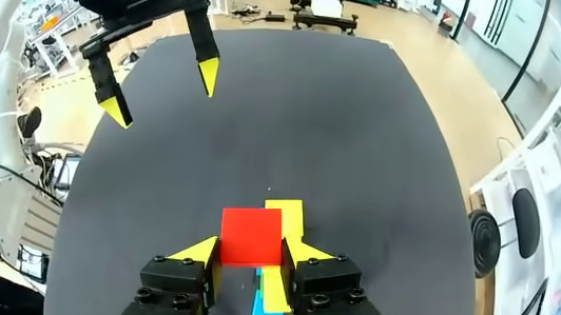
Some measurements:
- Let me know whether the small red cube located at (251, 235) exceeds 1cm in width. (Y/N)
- Y
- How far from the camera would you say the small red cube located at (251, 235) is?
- Estimated at 10.3cm.
